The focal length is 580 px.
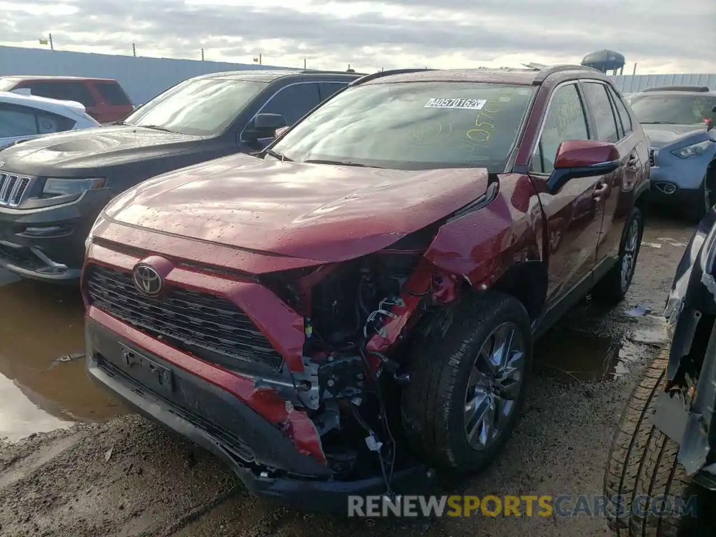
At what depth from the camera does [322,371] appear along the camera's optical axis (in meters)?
2.00

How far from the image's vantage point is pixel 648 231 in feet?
24.5

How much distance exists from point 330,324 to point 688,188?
7068 mm

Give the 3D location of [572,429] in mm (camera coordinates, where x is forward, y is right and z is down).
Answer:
(3049, 1137, 855)

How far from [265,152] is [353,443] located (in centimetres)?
207

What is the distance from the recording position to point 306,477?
79.5 inches

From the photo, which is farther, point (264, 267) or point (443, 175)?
point (443, 175)

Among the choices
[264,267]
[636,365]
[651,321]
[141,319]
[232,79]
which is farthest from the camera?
[232,79]

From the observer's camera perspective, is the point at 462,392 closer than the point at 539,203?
Yes

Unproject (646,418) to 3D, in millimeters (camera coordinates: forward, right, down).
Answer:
(1996, 1001, 521)

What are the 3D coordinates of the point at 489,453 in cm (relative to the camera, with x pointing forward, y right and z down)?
(256, 58, 82)

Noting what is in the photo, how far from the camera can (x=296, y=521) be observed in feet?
7.75

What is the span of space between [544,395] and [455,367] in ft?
4.71

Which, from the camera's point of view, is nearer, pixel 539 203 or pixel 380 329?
pixel 380 329

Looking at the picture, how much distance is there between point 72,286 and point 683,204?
7420 millimetres

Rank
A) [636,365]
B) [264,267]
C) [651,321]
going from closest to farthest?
[264,267], [636,365], [651,321]

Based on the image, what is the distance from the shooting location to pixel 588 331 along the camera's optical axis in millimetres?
4332

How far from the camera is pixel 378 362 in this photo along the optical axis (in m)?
2.09

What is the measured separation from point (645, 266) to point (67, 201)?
5.42 metres

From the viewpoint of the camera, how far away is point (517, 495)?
2.54 m

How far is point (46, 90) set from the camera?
1033cm

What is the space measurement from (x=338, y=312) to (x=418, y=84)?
2.01 metres

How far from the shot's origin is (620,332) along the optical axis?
4.34 m
